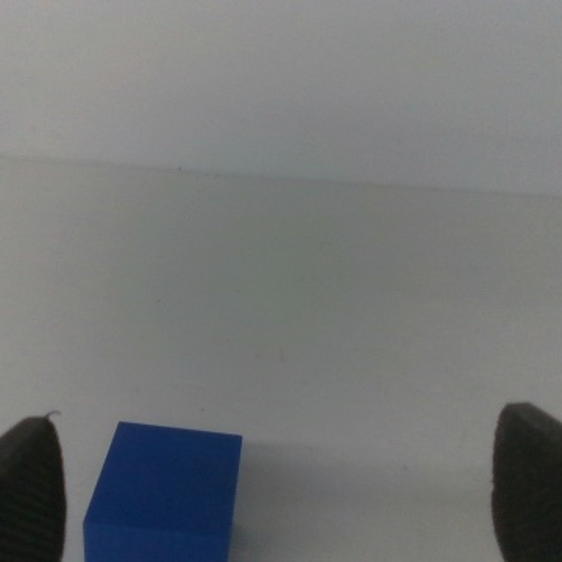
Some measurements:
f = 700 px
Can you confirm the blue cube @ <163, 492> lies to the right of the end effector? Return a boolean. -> False
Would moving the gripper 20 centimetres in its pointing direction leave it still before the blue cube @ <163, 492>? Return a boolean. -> False
